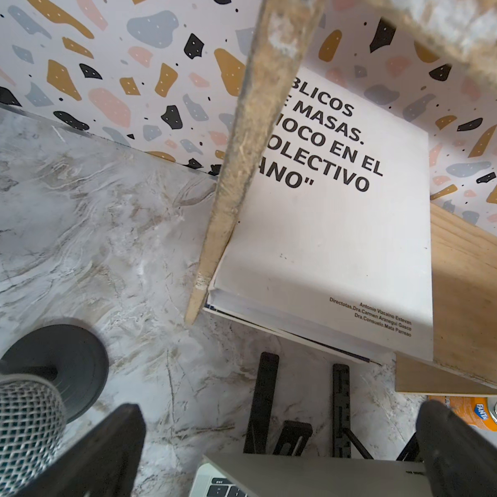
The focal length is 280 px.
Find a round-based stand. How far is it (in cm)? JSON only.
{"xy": [60, 353], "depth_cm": 33.9}
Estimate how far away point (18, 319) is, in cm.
34.9
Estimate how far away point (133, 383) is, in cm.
36.8
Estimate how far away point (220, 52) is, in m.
0.354
